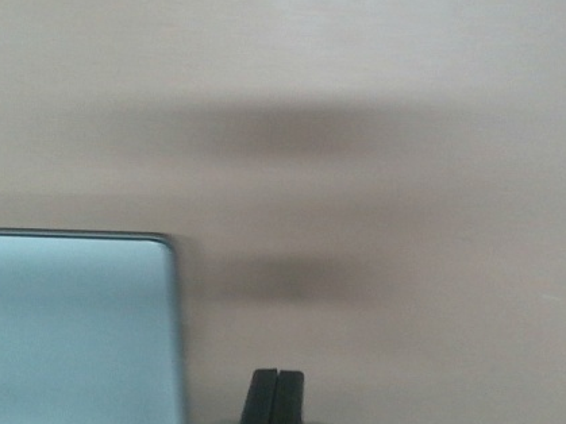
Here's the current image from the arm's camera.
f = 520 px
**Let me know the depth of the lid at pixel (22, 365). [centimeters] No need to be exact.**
approx. 34 centimeters

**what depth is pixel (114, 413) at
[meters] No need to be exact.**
approx. 0.35 meters

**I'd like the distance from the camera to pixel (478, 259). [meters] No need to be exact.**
approx. 0.30 meters

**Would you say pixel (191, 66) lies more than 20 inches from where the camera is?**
no

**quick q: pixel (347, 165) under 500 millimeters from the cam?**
yes

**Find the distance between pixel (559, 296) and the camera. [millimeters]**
approx. 306 millimeters

